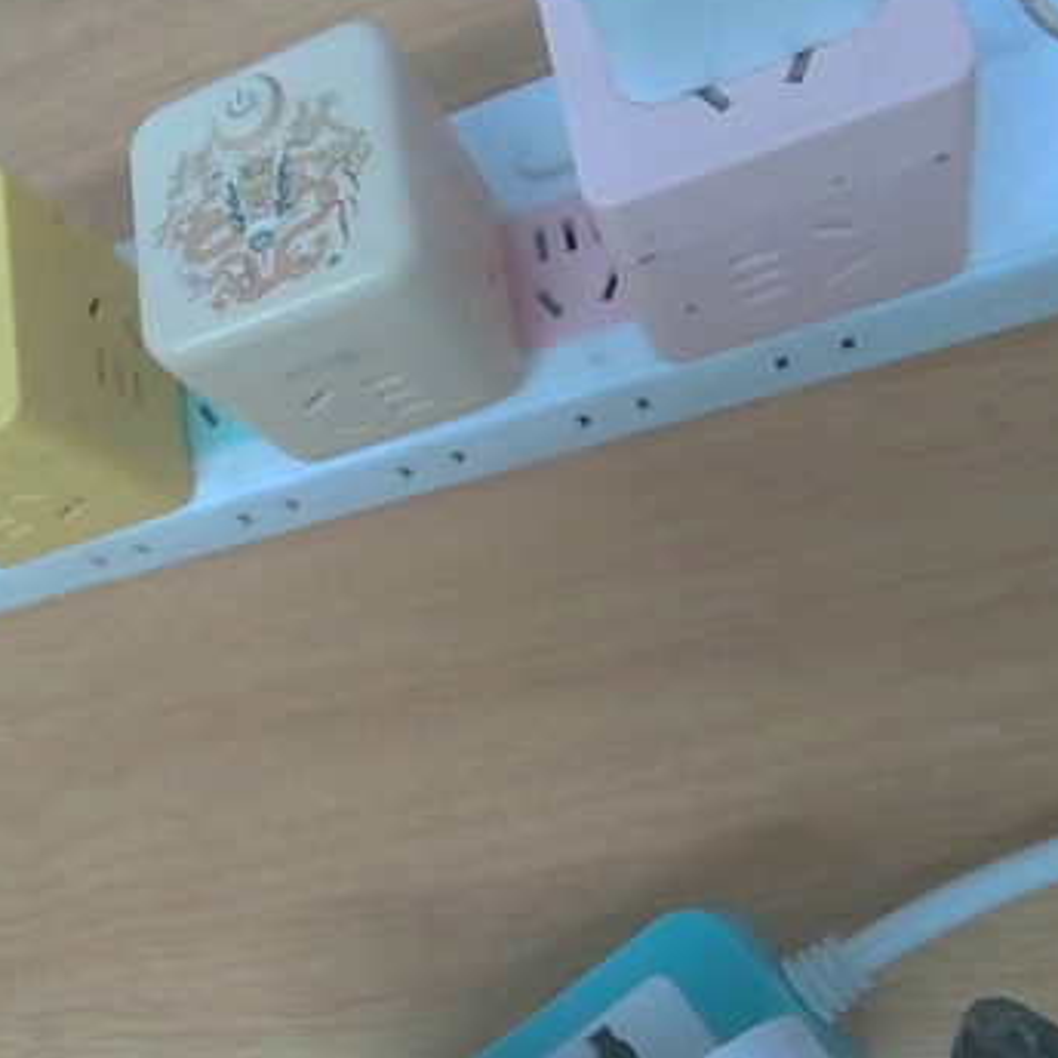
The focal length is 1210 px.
How distant is the cream cube at pixel (x=318, y=244) from the pink cube at pixel (x=748, y=136), in meters? 0.072
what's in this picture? Yellow, cream and pink cube-shaped plug adapters sit on a long white power strip on a wood-grain surface, with part of a teal-edged unit and its white cable at the bottom.
Estimate the distance between the camera and the pink cube at pixel (x=748, y=136). Give it in meters. 0.180
Wider than 0.03 m? I mean the cream cube at pixel (x=318, y=244). yes
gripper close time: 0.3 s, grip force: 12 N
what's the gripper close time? 0.3 s
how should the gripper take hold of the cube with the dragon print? grip opposite sides, pull straight up
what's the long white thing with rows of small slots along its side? a power strip
